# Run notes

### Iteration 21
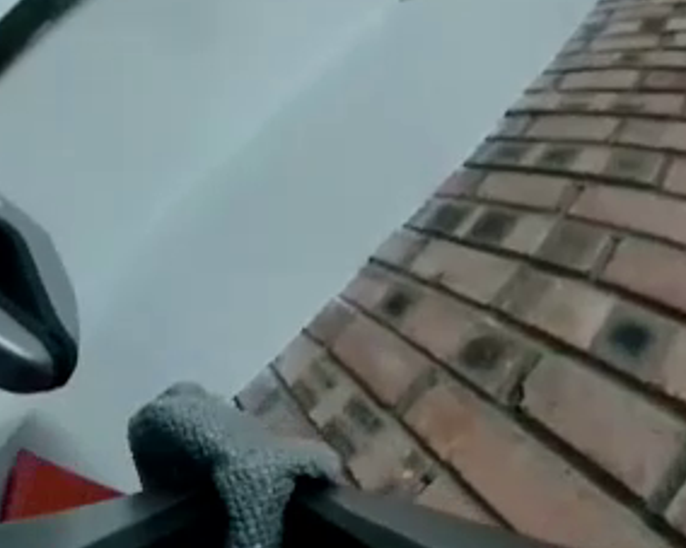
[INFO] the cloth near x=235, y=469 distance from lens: 8.7 cm.
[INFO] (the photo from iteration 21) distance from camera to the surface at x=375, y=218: 46.0 cm.

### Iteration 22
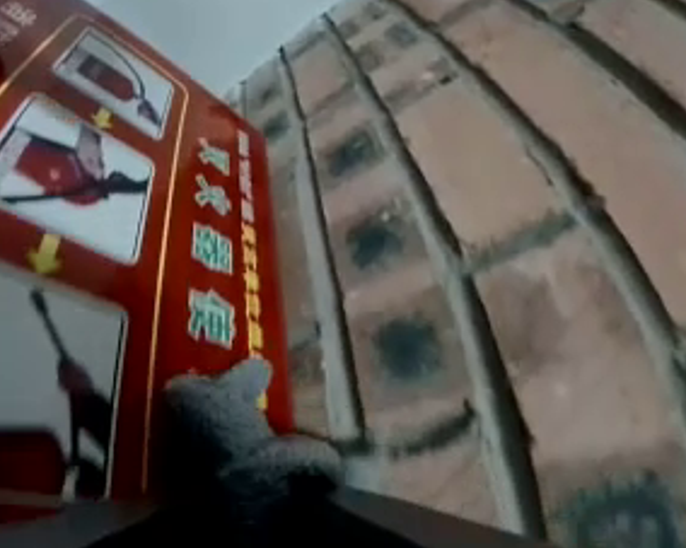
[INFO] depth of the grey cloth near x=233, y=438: 9.5 cm.
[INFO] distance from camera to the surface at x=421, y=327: 15.6 cm.
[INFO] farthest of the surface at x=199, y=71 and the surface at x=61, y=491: The surface at x=199, y=71.

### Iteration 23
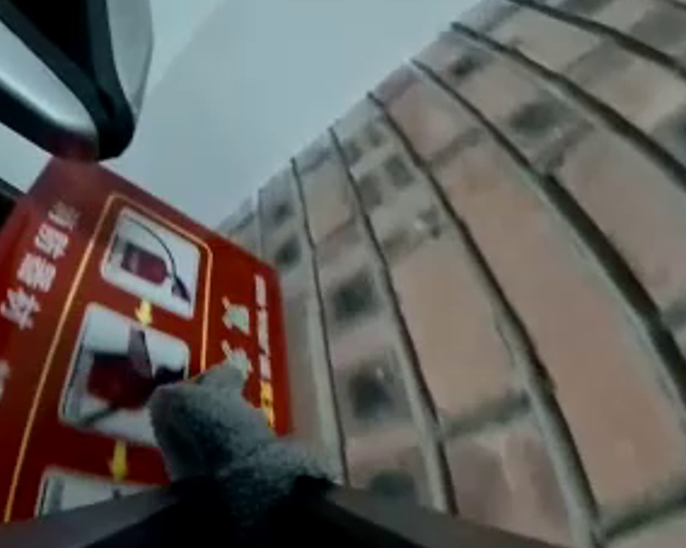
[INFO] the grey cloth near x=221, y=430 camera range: 9.7 cm.
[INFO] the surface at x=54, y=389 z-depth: 11.5 cm.

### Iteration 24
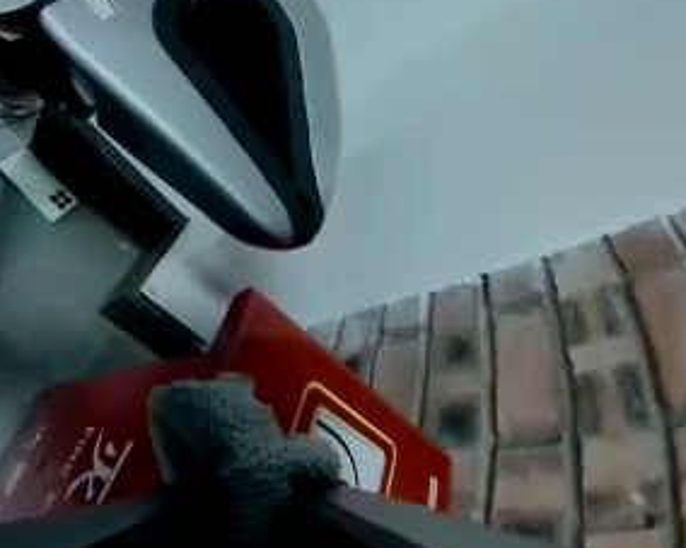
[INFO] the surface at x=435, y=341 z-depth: 35.9 cm.
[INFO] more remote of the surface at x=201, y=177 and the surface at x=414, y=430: The surface at x=414, y=430.
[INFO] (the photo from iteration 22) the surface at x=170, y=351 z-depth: 11.0 cm.
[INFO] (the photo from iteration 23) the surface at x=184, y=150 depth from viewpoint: 44.0 cm.
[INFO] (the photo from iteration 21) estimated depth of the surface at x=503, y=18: 51.1 cm.
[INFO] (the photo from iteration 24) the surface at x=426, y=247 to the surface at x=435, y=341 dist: 10.0 cm.
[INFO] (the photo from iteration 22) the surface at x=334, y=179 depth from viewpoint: 23.0 cm.
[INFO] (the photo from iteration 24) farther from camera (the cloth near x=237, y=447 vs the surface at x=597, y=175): The surface at x=597, y=175.
